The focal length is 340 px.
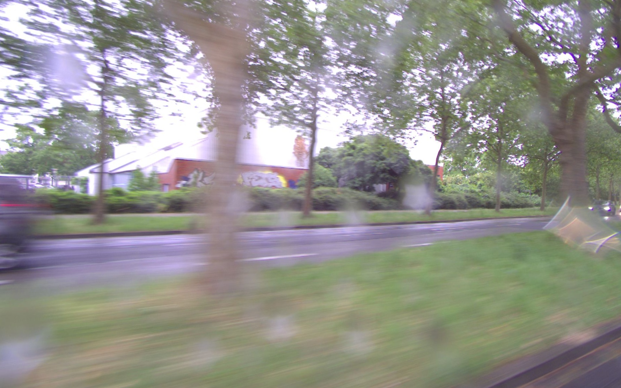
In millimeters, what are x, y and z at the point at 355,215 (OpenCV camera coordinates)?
(2876, 1327, 21720)

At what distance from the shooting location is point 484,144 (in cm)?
3397

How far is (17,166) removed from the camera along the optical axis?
233 feet

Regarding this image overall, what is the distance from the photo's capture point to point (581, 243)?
820 centimetres

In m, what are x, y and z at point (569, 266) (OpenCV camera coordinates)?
(4.54, 1.23, 5.95)

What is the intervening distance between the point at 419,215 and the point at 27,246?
20.7m

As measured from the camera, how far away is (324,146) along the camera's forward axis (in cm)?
4030

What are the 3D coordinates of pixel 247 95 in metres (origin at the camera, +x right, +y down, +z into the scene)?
(-0.70, -1.06, 3.89)

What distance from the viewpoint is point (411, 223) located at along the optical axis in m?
18.6

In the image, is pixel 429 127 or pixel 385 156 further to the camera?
pixel 385 156

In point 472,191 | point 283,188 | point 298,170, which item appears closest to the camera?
point 283,188

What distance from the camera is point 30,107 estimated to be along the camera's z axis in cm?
1794

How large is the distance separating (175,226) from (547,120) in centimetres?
1356

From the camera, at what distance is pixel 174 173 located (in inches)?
1103

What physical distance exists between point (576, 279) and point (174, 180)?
27.4m

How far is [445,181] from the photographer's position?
53114 millimetres

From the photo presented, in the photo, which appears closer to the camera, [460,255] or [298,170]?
[460,255]

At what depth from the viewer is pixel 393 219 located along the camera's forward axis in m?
20.8

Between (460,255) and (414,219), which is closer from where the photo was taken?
(460,255)

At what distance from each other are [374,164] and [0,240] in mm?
30341

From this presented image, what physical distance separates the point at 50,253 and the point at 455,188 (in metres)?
42.2

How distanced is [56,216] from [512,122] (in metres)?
36.2

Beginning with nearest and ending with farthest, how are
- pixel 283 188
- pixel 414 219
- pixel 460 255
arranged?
pixel 460 255 < pixel 414 219 < pixel 283 188
